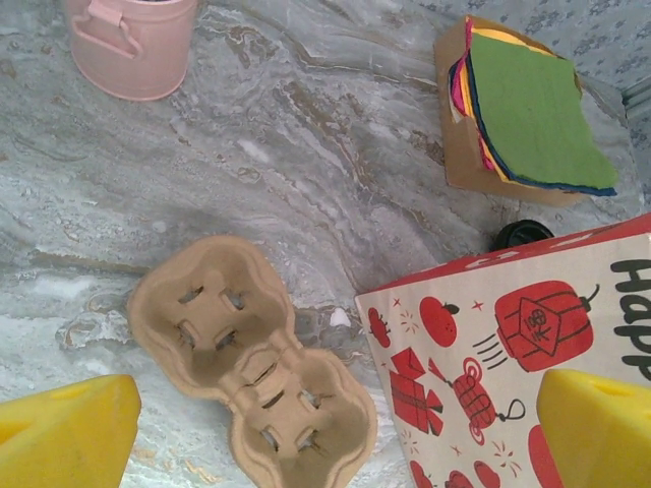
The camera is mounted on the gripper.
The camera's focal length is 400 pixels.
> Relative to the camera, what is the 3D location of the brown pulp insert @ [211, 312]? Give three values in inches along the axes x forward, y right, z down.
(12.8, -3.8, 2.2)
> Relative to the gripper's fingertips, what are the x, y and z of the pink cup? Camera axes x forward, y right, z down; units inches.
(7.2, -5.6, -6.9)
